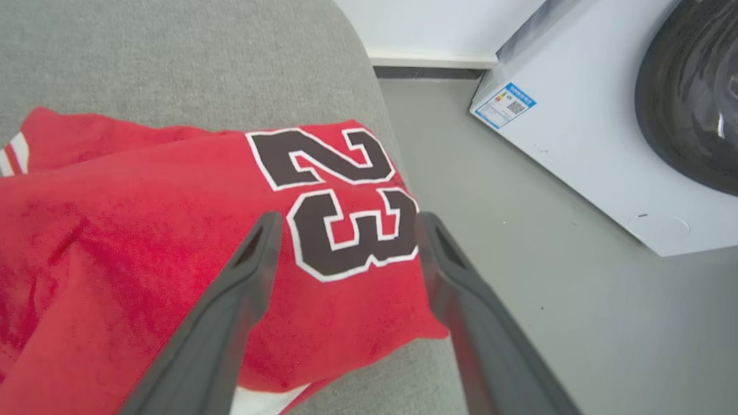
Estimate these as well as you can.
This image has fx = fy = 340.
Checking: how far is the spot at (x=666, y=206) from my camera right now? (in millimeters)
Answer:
Roughly 778 mm from the viewpoint.
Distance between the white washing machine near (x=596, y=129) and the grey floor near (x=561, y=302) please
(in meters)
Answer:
It comes to 0.366 m.
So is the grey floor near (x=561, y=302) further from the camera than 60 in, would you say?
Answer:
no
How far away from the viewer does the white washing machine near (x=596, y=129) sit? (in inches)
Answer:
It's roughly 27.6 in from the lens.
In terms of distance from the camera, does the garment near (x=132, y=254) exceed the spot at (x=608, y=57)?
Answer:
no
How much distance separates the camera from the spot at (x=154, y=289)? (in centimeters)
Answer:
Estimated at 12.5 cm.
